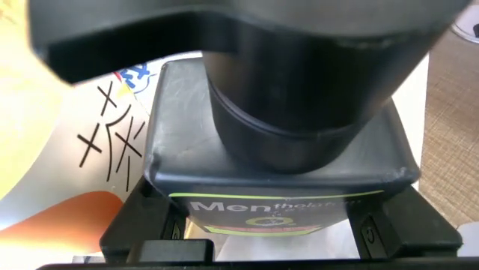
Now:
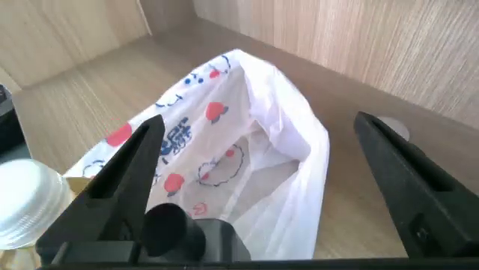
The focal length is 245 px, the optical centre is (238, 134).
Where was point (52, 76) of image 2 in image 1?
out of view
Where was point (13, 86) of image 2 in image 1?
out of view
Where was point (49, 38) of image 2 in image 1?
out of view
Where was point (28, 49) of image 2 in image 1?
out of view
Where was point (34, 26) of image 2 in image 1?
out of view
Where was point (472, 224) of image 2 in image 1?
on the gripper
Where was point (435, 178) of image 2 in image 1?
on the gripper
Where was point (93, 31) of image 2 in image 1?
out of view
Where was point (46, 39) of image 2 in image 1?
out of view
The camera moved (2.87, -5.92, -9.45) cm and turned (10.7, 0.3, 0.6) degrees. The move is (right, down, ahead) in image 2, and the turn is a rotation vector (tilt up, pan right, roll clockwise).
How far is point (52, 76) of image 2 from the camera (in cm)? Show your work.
Same point in image 1: out of view, so can't triangulate
Estimated depth ~ 52.7 cm
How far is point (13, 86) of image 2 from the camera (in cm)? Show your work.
Same point in image 1: out of view, so can't triangulate
Estimated depth ~ 49.6 cm
